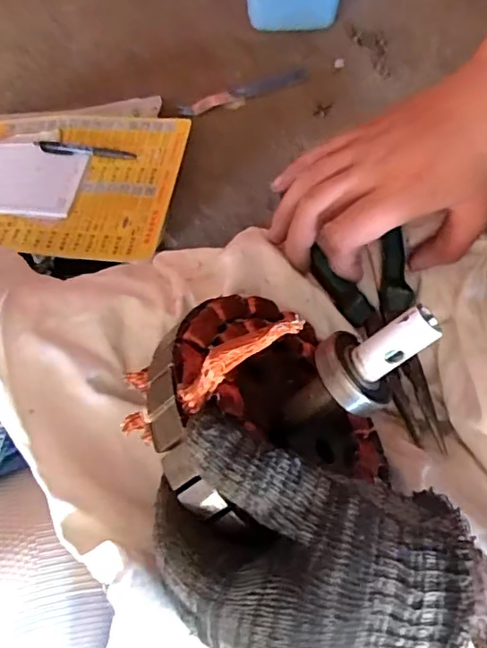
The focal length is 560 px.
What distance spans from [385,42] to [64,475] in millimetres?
932

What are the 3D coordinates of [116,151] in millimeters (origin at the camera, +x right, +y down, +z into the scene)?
(-159, -218, 697)

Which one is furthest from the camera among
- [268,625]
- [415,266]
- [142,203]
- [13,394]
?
[142,203]

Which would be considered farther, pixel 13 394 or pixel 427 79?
pixel 427 79

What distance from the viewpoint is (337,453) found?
292 mm

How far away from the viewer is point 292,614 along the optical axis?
0.647ft

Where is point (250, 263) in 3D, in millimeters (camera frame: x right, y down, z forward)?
(4, -37, 335)

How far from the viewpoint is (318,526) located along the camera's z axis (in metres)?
0.208

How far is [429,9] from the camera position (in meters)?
0.967

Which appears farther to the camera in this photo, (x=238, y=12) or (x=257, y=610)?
(x=238, y=12)

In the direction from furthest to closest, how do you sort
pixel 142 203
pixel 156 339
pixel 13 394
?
pixel 142 203
pixel 156 339
pixel 13 394

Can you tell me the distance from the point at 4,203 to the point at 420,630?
25.64 inches

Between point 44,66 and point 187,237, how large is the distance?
37.9 cm

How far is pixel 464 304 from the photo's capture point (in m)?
0.325

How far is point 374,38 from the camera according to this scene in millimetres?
931

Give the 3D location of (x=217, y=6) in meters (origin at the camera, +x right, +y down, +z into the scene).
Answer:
(-0.051, -0.606, 1.025)

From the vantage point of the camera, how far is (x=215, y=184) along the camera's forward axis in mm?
843

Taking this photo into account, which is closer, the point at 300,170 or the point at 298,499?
the point at 298,499

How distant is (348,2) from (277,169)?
37.1 cm

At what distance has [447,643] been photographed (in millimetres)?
207

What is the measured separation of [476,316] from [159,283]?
190mm

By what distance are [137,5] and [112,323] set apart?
2.959 ft

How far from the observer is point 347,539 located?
0.679 feet
